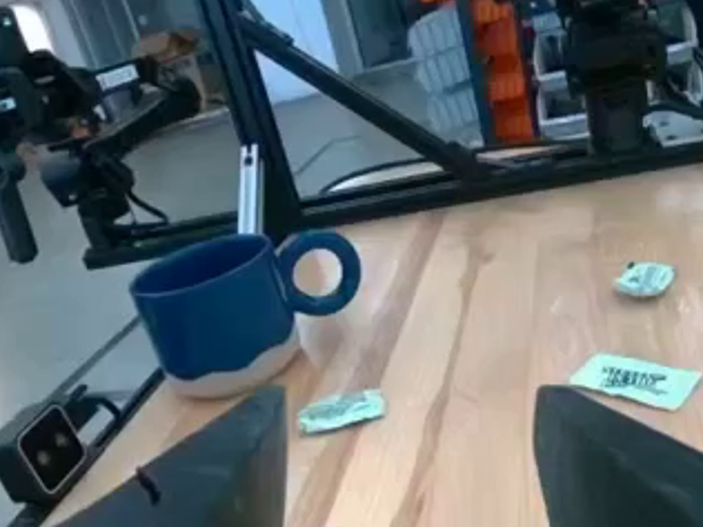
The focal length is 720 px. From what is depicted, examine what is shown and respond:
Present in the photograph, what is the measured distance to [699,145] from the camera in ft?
2.174

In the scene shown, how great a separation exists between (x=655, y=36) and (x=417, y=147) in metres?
0.236

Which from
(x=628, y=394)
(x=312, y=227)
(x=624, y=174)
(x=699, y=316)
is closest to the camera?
(x=628, y=394)

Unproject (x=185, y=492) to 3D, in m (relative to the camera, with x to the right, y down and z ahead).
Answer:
(-0.016, 0.022, 0.069)

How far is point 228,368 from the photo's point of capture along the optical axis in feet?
1.588

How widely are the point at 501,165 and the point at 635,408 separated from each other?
0.393 m

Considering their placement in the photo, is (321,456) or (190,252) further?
(190,252)

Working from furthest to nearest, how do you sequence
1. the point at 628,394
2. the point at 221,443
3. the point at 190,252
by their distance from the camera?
the point at 190,252, the point at 628,394, the point at 221,443

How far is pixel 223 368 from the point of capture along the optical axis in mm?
484

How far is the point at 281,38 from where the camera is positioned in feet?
2.371

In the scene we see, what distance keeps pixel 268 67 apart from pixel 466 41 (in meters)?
2.010

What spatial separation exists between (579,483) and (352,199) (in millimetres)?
731

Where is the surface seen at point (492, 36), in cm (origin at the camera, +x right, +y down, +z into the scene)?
(50.0, -80.6, 259.2)

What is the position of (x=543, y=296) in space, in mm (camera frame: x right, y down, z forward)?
(135, 24, 507)

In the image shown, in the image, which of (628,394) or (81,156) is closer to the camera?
(628,394)

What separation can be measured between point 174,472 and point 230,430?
13mm

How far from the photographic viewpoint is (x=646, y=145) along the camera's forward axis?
683 millimetres

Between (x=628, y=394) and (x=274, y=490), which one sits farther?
(x=628, y=394)

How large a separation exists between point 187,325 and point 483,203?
357 millimetres

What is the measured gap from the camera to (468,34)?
2610mm

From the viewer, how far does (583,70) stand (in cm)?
66.5

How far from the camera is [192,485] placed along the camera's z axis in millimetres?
71

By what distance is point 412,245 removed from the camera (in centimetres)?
66.8
